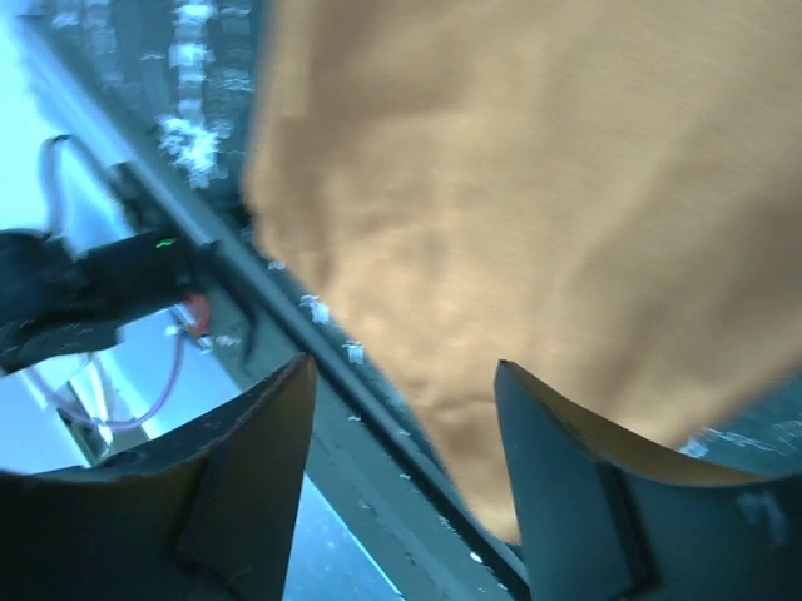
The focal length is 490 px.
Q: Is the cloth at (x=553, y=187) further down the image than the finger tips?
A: no
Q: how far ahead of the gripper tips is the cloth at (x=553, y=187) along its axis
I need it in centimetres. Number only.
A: 5.7
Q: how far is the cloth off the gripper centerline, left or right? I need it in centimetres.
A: right by 5.2
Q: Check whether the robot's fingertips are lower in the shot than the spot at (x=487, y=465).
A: no
